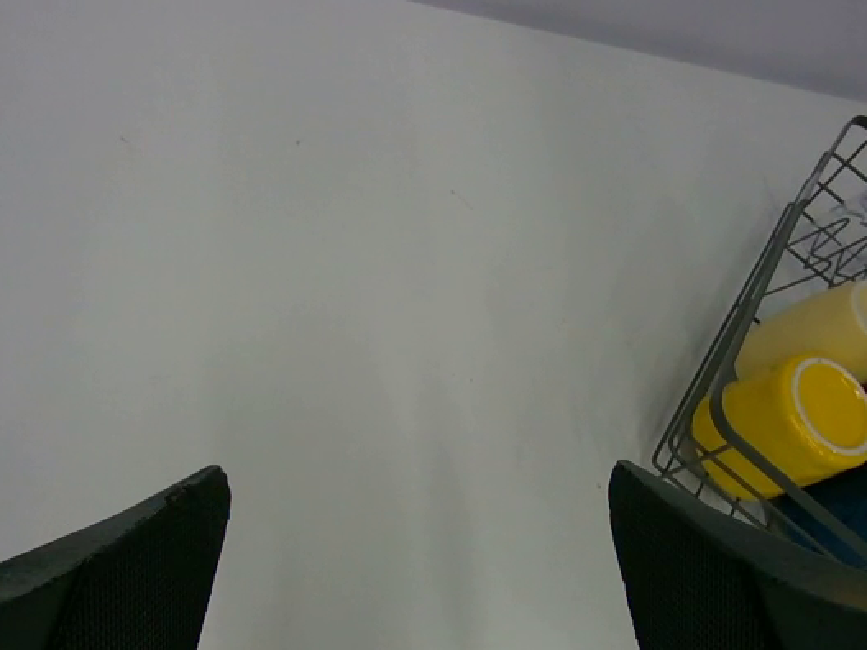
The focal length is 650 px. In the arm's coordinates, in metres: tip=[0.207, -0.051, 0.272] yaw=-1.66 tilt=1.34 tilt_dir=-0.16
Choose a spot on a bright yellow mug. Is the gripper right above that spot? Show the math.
Bright yellow mug: at (802, 411)
Going straight down, the gripper lands at: (291, 614)
Error right in the image ~ 0.300 m
Error up in the image ~ 0.119 m
Image right, in the arm's axes = (cos(yaw), sin(yaw)) = (cos(-1.66), sin(-1.66)) = (-0.089, -0.996)
Image up, in the arm's axes = (-sin(yaw), cos(yaw)) = (0.996, -0.089)
Move = error right * image right + error up * image up = 0.300 * (-0.089, -0.996) + 0.119 * (0.996, -0.089) = (0.092, -0.309) m
Target = tip + move = (0.207, -0.051) + (0.092, -0.309) = (0.299, -0.360) m
Distance to move = sqrt(0.092**2 + (-0.309)**2) = 0.322 m
Lined up (within 0.02 m)? 0.322 >= 0.02, so no
